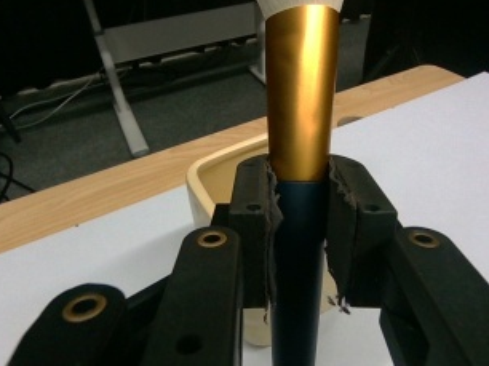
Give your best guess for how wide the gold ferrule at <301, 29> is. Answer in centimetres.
1.7
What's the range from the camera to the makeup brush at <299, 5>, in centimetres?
8.3
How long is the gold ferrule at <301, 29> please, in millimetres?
43
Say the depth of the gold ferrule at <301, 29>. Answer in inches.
3.2
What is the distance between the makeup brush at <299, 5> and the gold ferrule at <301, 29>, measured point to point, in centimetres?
0.7
